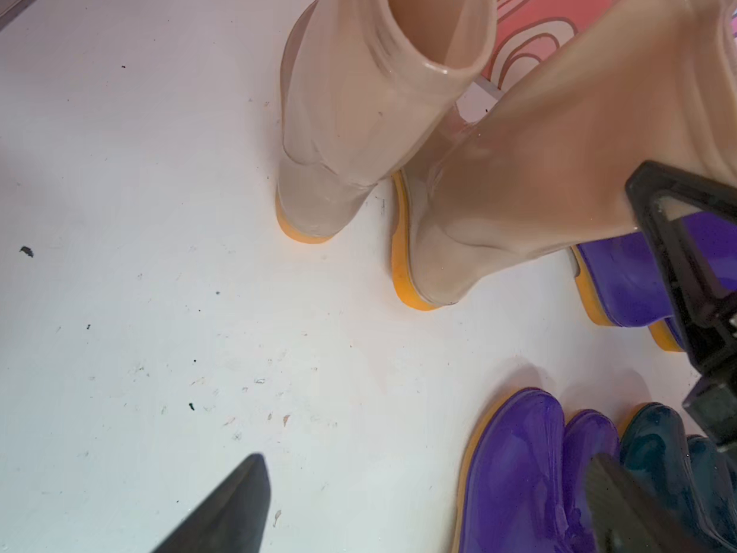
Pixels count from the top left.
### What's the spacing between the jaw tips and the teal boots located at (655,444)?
roughly 0.447 meters

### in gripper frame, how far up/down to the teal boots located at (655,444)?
down: 0.284 meters

